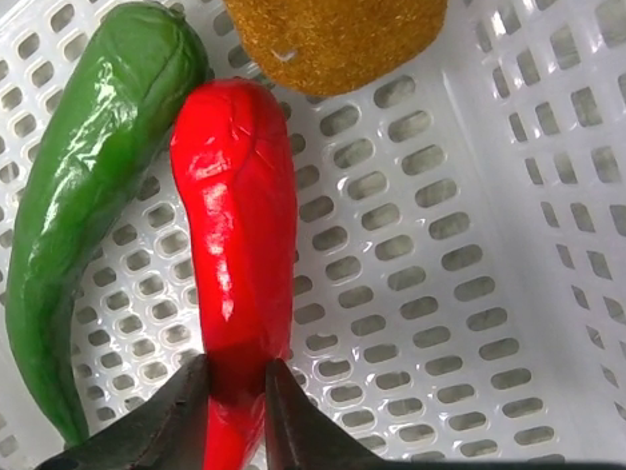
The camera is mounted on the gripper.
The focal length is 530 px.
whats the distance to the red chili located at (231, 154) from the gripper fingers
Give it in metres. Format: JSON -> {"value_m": 0.061}
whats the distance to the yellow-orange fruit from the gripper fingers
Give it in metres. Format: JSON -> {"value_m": 0.088}
